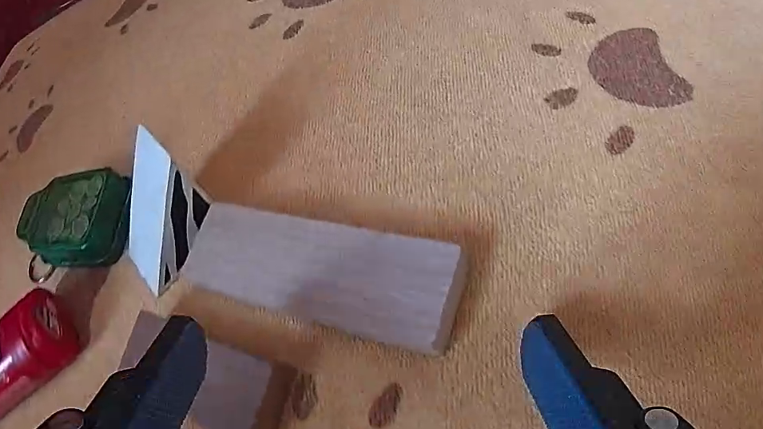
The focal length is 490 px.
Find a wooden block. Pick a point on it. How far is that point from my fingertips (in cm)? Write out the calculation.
Where the fingertips would meet: at (370, 326), depth ~ 12.9 cm
Wooden block: at (370, 284), depth ~ 13.3 cm
Ahead = object depth - fingertip depth = 13.3 - 12.9 = 0.4 cm
Right of the fingertips ~ 0.0 cm
Down from the fingertips ~ -1.1 cm
Straight-line distance = sqrt(ahead**2 + right**2 + down**2) = sqrt(0.4**2 + 0.0**2 + (-1.1)**2) = 1.2 cm
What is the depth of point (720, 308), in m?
0.11
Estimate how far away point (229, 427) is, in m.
0.12
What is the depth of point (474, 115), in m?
0.17
